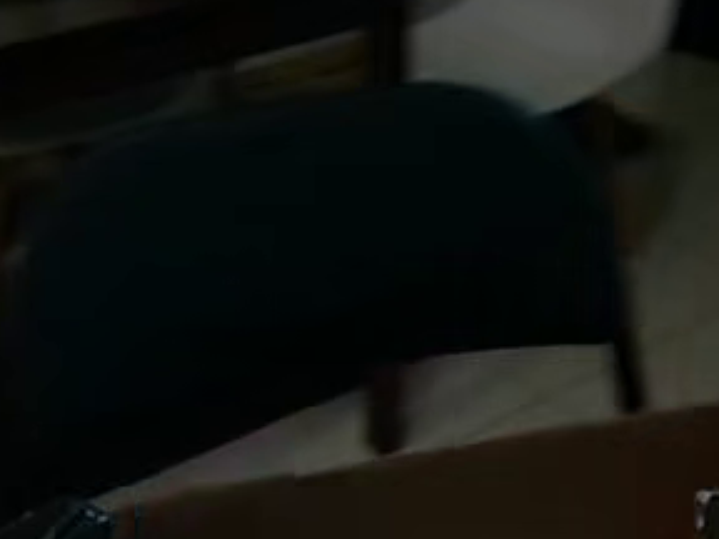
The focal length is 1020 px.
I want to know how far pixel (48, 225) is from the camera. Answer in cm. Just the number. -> 58.7
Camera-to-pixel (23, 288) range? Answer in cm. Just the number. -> 58.0
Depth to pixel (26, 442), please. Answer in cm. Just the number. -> 58.2
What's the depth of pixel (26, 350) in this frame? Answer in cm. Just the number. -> 57.8
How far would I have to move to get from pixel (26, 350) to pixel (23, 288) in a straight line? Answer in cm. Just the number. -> 3.6
